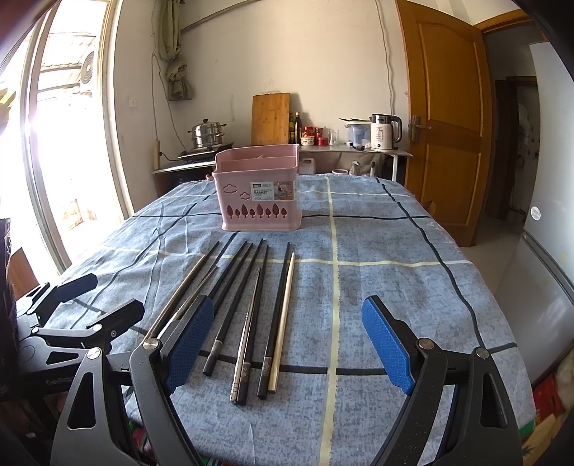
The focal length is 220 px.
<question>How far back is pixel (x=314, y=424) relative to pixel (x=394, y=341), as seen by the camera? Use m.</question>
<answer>0.047</answer>
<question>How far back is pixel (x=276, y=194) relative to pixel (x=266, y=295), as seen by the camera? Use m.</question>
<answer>0.112</answer>
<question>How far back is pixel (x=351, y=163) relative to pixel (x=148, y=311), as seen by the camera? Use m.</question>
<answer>1.409</answer>
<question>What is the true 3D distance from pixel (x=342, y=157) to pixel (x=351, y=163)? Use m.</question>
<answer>0.092</answer>
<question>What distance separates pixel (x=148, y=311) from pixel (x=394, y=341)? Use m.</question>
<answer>0.265</answer>
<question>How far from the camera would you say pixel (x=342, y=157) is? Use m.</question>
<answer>1.637</answer>
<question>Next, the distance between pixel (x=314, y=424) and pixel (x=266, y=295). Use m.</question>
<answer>0.155</answer>
